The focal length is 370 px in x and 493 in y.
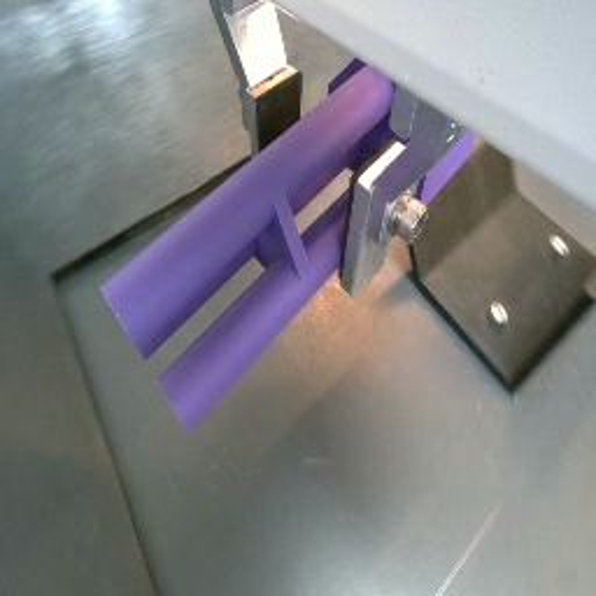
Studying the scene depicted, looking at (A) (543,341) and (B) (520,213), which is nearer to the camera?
(A) (543,341)

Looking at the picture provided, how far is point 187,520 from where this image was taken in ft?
0.61

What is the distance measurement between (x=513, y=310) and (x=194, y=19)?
27.9 centimetres

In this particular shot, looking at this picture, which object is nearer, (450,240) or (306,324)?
(306,324)

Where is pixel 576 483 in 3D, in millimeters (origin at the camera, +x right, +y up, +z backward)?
(158, -76, -200)

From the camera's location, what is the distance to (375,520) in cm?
18.9

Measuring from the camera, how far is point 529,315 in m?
0.24

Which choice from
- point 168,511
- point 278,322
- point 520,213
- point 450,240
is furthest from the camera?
point 520,213

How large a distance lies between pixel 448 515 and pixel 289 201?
154 millimetres

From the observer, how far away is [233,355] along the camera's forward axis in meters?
0.11

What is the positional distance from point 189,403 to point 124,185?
7.62 inches

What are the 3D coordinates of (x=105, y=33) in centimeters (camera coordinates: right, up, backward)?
(-12.8, 13.8, -24.9)

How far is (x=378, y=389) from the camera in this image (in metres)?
0.22

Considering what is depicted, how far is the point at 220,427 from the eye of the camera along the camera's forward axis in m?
0.21

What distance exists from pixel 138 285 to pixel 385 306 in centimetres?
18.6

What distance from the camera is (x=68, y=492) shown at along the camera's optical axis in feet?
0.54

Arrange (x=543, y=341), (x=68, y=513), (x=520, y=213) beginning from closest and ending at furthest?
(x=68, y=513) < (x=543, y=341) < (x=520, y=213)

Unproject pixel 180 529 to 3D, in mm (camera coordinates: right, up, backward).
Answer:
(-56, -88, -184)

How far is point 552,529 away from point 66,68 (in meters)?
0.36

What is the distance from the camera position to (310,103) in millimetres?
320

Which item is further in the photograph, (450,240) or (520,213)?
(520,213)

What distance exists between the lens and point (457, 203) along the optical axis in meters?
0.26

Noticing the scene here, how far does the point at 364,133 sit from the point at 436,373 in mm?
137
